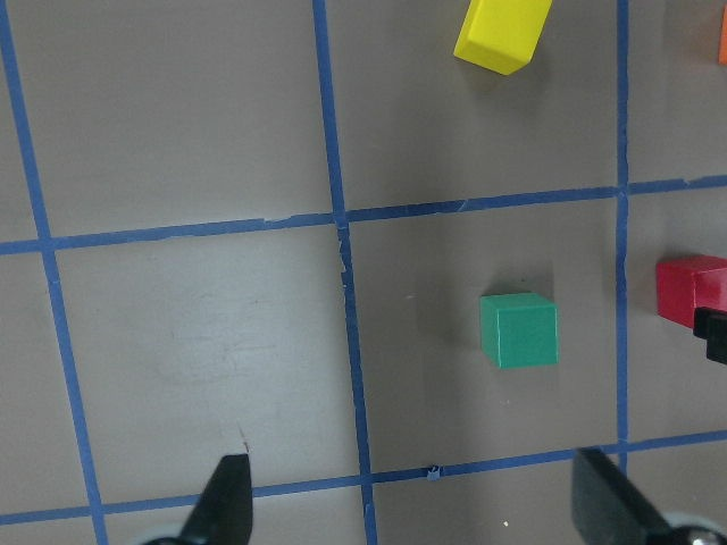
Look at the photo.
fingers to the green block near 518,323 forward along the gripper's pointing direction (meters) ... 0.251
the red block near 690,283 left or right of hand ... right
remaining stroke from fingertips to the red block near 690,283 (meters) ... 0.267
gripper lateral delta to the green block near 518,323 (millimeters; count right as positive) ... 104
